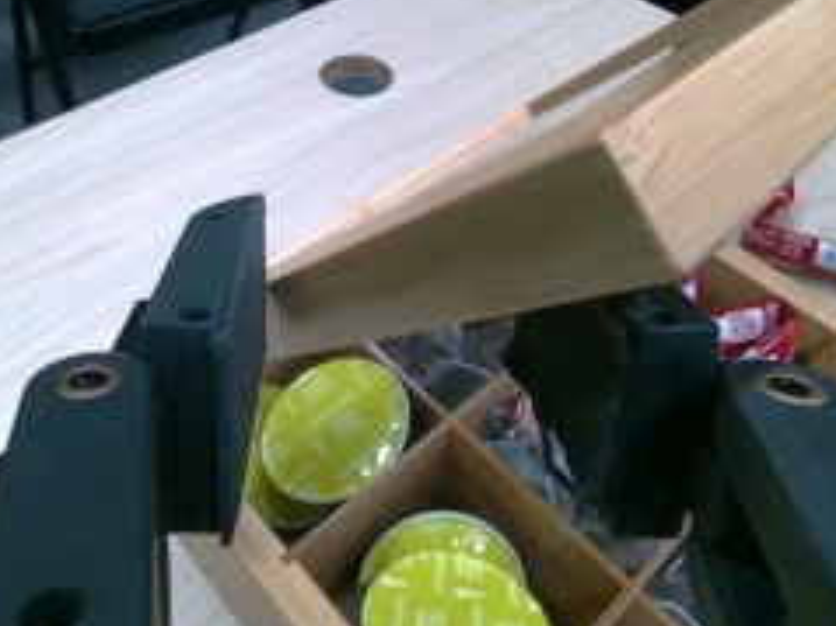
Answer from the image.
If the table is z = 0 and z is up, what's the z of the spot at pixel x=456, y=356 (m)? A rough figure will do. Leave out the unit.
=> 0.07
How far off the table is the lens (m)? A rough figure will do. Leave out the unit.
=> 0.29
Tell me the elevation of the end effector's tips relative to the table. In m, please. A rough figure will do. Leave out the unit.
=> 0.21
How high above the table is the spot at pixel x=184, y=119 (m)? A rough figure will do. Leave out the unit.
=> 0.00
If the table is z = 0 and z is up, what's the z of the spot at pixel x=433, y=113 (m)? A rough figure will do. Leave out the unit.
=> 0.00
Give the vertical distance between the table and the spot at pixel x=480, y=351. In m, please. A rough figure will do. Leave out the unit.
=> 0.07
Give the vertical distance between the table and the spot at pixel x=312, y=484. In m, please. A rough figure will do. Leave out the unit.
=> 0.06
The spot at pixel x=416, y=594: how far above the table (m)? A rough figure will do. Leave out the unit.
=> 0.06
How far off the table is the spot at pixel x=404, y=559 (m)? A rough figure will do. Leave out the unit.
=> 0.06
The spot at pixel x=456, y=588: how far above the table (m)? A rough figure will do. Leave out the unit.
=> 0.06
